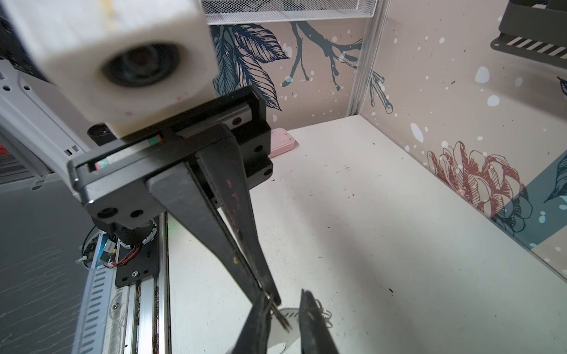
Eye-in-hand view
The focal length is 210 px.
Q: At what distance from the camera does the point at (420, 77) appear? Roughly is fine.
A: about 63 cm
Q: Order the point at (310, 303) and the point at (158, 236) by distance to the camera: which is closest?
A: the point at (310, 303)
Q: From this vantage point, how far off is the point at (406, 91)? Roughly is fine.
A: about 68 cm
